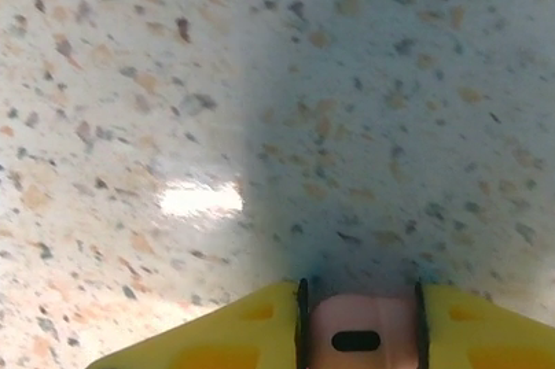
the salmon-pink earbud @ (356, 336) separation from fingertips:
0.4 inches.
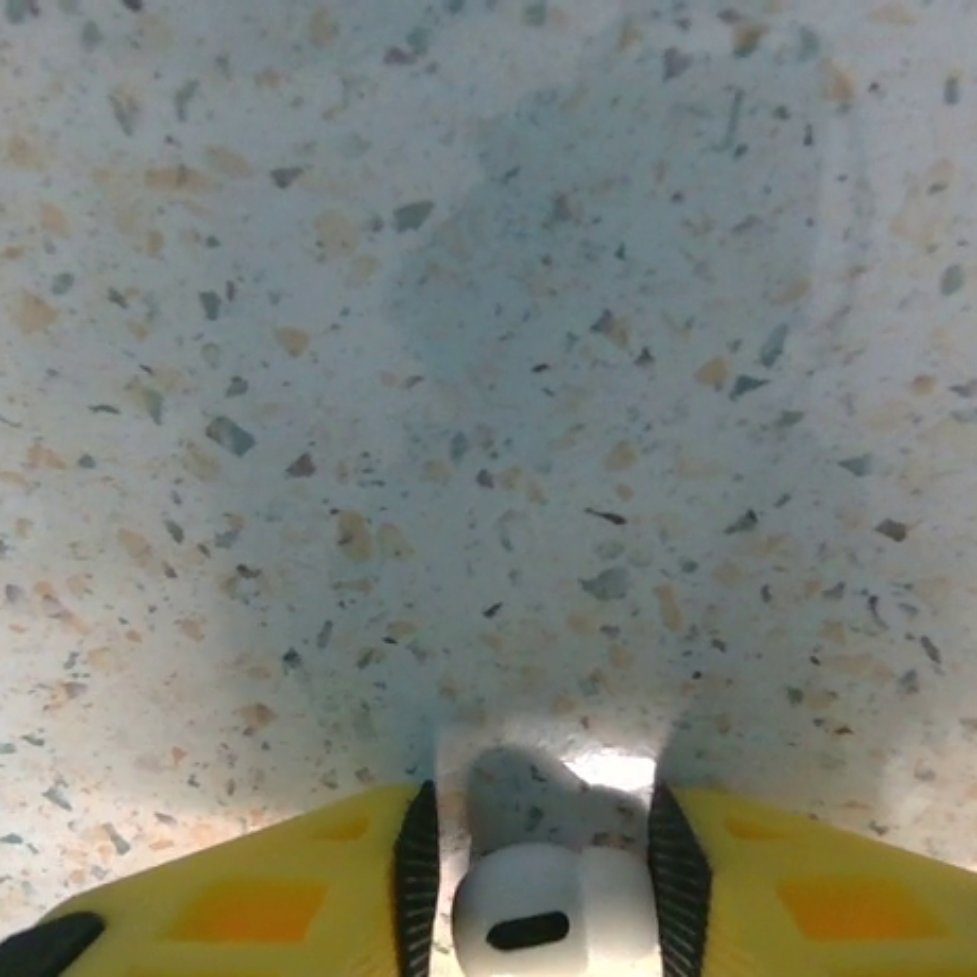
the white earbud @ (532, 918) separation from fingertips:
0.5 inches.
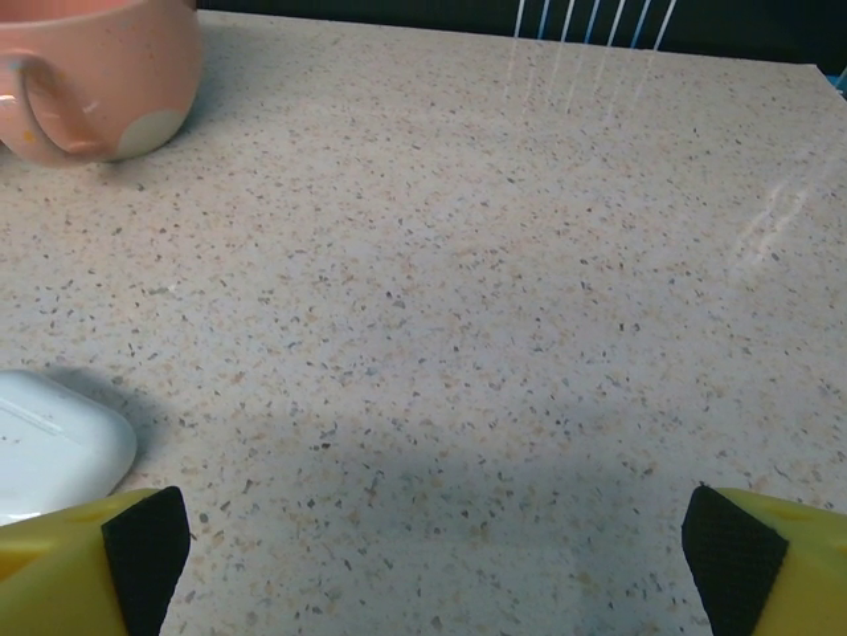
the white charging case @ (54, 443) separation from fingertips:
4.9 inches.
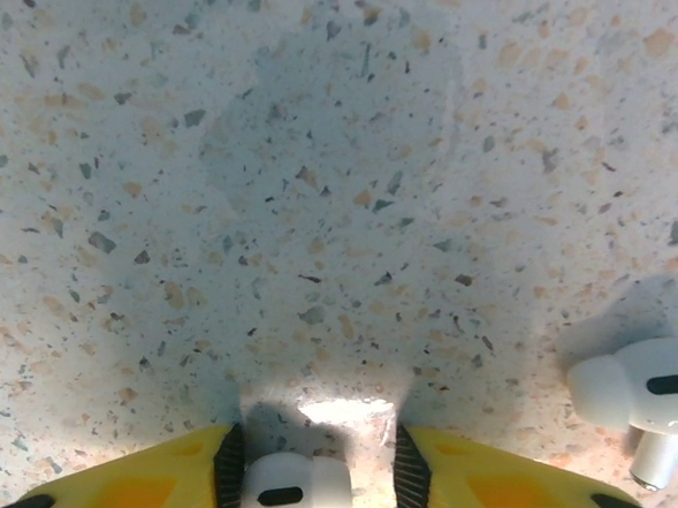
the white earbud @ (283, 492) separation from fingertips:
0.5 inches.
